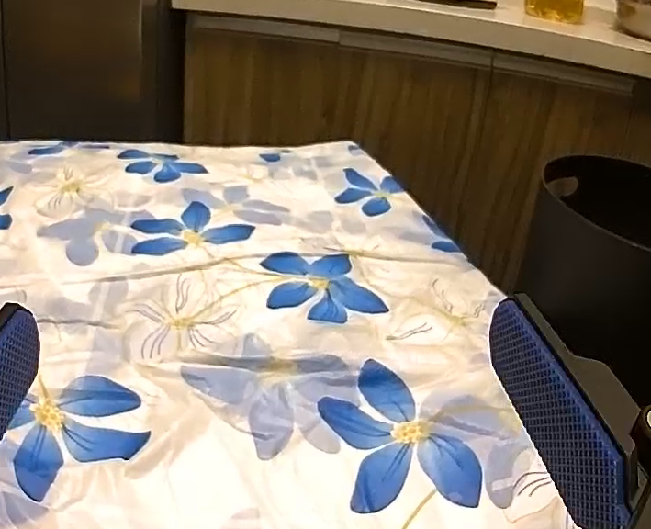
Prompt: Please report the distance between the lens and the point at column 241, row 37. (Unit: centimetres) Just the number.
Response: 101.7

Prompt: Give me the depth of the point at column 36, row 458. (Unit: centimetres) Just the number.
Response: 24.9

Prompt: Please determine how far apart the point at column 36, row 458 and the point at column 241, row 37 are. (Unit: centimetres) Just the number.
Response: 94.3

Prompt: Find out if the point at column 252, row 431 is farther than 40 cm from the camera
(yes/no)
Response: No.

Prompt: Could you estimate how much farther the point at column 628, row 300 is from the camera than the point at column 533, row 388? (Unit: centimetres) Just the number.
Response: 29.4

